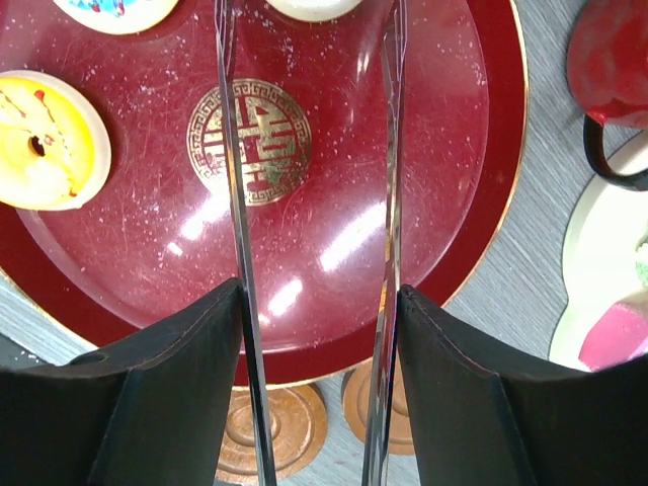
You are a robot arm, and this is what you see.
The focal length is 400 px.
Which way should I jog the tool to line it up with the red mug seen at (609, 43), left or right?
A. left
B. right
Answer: B
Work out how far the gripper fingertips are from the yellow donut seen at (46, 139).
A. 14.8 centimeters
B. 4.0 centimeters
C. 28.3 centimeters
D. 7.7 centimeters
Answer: A
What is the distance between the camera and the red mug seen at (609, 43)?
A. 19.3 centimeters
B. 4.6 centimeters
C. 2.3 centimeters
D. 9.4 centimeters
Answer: A
